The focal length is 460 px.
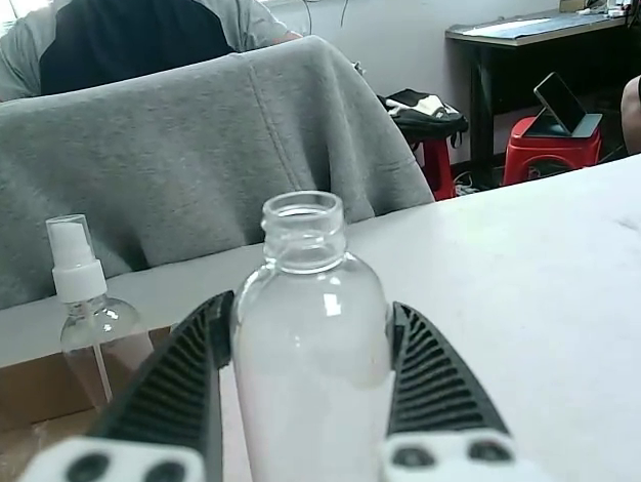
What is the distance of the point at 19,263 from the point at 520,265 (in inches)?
19.74

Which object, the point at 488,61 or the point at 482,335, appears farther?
the point at 488,61

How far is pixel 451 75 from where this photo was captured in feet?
7.588

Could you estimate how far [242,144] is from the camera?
0.475 meters

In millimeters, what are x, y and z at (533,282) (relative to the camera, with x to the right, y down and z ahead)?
(181, 35, 389)

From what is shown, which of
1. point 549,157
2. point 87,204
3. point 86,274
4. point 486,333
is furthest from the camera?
point 549,157

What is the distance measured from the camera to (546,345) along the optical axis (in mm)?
324

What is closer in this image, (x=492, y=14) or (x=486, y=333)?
(x=486, y=333)

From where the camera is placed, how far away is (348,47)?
2.171 m

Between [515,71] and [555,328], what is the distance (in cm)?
204.3

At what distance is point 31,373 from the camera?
0.318 metres

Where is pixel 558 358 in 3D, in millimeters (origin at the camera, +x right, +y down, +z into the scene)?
(161, 79, 311)

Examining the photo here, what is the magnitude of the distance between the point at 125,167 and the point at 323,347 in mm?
402

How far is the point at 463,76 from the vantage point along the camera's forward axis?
232.7cm

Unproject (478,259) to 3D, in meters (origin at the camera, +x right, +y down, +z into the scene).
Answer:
(0.148, 0.018, 0.431)

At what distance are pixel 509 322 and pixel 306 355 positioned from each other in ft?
0.912

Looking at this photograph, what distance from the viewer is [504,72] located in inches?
81.45

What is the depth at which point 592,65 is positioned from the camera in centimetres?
207.0

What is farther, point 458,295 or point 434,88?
point 434,88

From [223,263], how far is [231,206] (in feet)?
0.203

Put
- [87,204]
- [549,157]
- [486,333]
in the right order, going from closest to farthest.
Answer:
[486,333]
[87,204]
[549,157]

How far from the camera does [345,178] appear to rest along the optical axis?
1.759 feet

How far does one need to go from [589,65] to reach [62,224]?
7.865 feet
